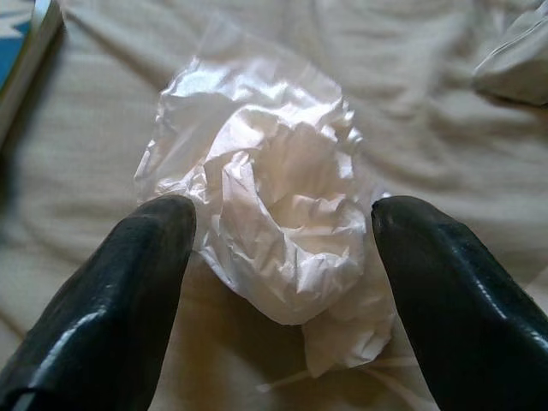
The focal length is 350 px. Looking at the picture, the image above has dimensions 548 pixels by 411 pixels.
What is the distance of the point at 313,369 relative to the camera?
10.3 cm

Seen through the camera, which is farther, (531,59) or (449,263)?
(531,59)

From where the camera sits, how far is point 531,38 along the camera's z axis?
0.504ft

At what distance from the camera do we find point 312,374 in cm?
10.3

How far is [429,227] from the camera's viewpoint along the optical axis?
0.073 m

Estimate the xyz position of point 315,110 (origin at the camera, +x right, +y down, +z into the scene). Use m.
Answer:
(0.013, -0.028, 0.103)

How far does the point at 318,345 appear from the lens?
0.103 metres

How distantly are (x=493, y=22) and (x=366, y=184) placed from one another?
4.98 inches

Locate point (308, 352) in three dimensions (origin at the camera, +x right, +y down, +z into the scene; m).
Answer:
(0.011, 0.044, 0.104)

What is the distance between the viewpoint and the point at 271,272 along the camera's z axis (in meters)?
0.088

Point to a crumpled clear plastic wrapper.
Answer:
(278,232)

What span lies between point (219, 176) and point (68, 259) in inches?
2.31

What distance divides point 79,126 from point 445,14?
175 mm

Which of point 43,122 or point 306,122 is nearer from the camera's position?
point 306,122

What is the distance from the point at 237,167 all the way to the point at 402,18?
5.13 inches

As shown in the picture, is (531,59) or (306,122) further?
(531,59)

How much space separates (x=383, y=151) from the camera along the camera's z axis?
14.2 cm

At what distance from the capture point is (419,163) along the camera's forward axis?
0.143m
